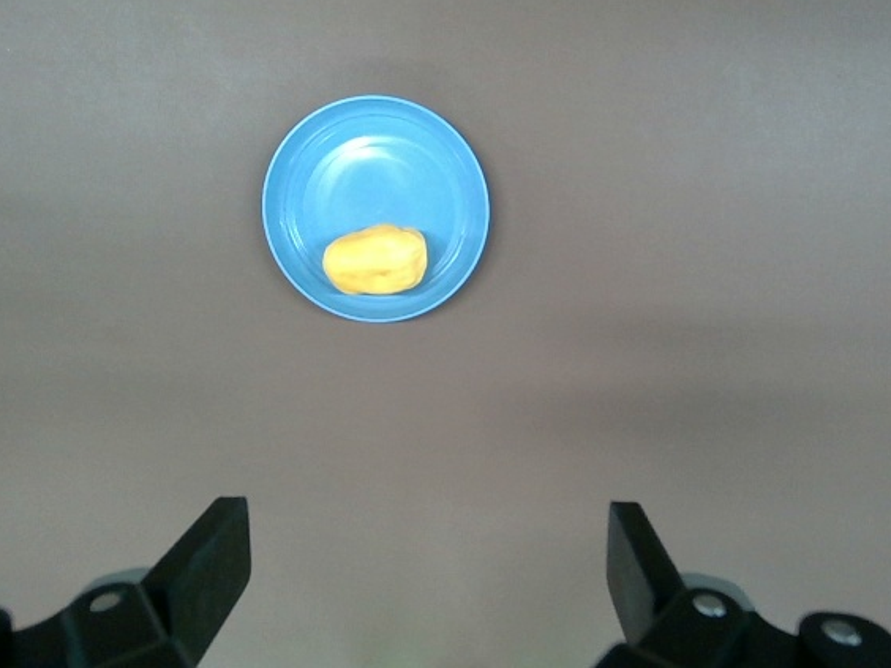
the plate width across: 199mm.
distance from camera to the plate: 546mm.
